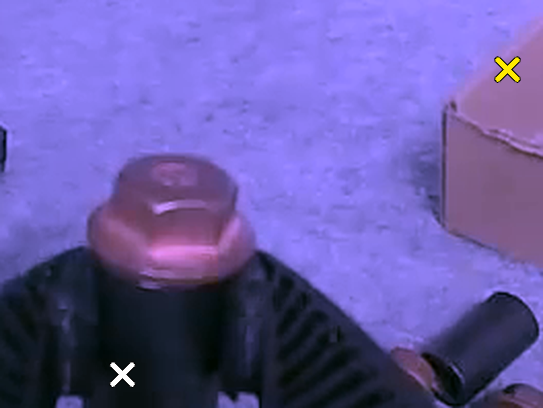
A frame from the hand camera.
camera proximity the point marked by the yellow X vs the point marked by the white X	the point marked by the white X
